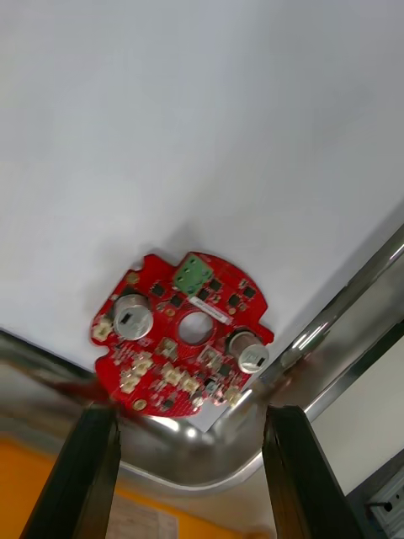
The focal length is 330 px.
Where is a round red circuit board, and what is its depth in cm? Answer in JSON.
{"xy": [187, 333], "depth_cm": 17.1}
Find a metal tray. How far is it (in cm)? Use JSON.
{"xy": [336, 328], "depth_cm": 17.9}
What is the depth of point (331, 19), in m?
0.132
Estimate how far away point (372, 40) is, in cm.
13.7
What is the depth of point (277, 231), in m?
0.163
